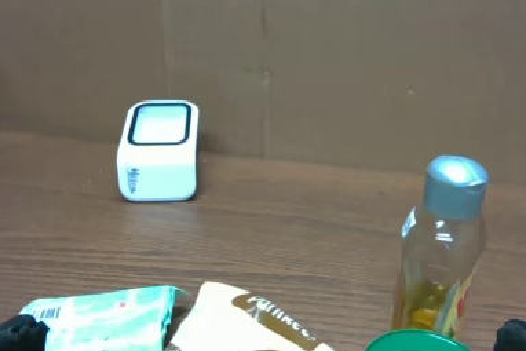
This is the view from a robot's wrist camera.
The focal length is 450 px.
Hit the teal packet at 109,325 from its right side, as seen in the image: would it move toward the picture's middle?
No.
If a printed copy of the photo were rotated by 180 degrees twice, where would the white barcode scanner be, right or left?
Left.
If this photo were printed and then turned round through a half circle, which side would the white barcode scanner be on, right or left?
Right.
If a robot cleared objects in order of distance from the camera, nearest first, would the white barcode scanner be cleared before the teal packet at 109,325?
No.
